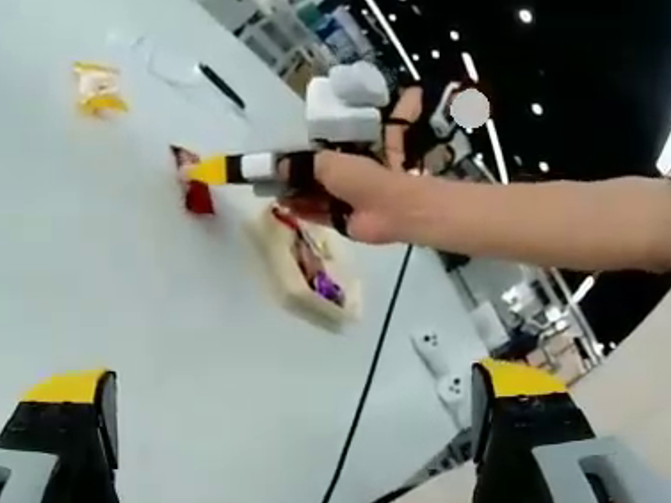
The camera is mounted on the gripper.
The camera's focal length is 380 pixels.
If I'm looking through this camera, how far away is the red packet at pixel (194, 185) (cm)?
~37.5 cm
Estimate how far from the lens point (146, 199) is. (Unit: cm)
~31.1 cm
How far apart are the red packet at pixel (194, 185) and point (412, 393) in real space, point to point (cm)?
~49.6 cm
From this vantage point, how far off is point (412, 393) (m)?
~0.623 m
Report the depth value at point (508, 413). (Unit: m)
~0.084 m
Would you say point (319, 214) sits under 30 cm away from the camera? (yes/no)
No
